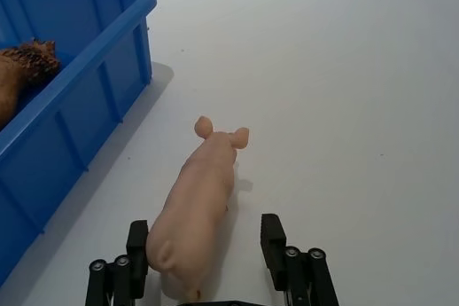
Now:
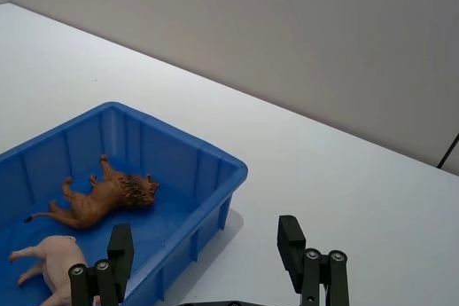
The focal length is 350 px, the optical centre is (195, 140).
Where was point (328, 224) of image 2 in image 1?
[270, 54]
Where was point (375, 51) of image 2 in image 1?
out of view
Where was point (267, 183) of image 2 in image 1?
[194, 30]
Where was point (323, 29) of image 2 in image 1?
out of view
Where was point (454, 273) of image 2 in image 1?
[410, 67]
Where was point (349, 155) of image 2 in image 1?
out of view
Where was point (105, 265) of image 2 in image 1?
on the gripper
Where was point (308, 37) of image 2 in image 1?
out of view
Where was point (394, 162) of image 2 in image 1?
out of view
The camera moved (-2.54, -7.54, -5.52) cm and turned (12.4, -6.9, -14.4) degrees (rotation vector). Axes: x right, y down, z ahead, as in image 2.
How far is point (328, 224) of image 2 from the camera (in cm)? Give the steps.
In image 1: (270, 54)
Lens distortion: small
With the camera's turn undone = (270, 54) rotated by (-12.4, 6.9, 14.4) degrees = (323, 156)
Shift in y = 156 - 224 = -68 px
Pixels from centre = 156 - 140 = 16 px
Depth = (focal length * move down - pixels from centre * move ahead) / shift = (350 * (-7.54) - 16 * (-5.52)) / (-68) = (-2639 - (-88.32)) / (-68) = -2550.68 / (-68) = 37.5 cm
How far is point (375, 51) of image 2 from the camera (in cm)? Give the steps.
In image 1: out of view, so can't triangulate
Depth by eye: about 45.3 cm
